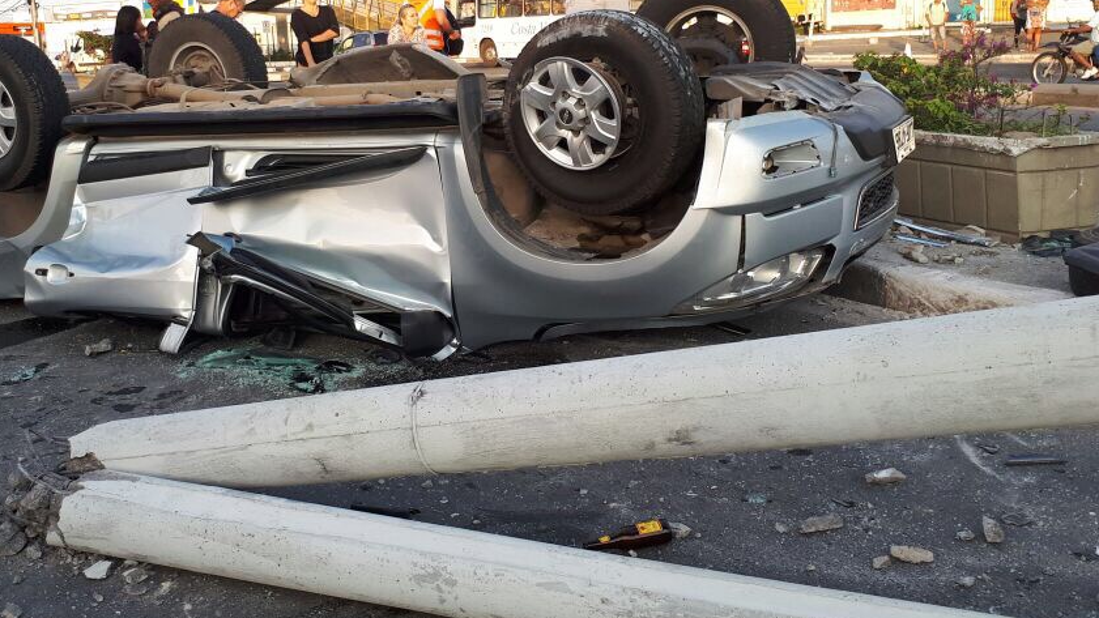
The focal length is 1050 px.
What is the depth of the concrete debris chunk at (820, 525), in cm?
252.3
